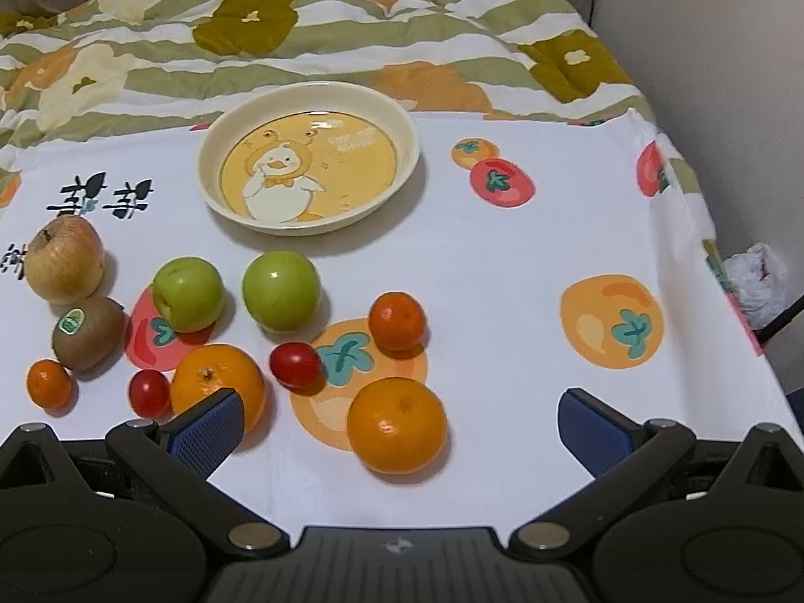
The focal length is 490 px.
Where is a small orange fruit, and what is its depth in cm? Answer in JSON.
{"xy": [395, 419], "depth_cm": 26.1}
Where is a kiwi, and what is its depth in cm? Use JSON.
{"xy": [87, 333], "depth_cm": 29.8}
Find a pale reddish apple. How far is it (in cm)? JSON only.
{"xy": [65, 253], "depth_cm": 31.1}
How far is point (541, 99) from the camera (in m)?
0.785
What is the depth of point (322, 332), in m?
0.341
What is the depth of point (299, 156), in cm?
43.9
